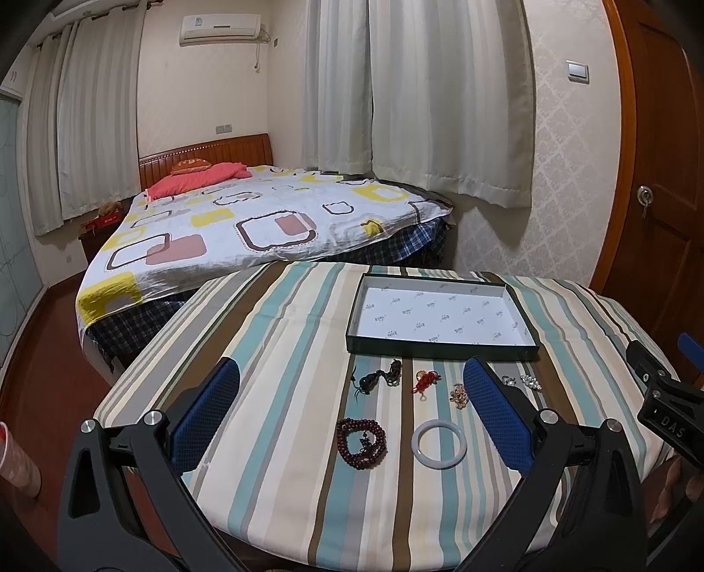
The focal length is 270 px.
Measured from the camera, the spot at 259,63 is 203.5 cm away.
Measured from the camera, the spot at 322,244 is 87.3 cm away.
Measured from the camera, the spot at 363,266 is 72.6 cm away.
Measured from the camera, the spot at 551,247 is 85.0 cm away.
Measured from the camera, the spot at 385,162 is 132.9 cm away.
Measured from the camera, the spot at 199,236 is 76.7 cm away.
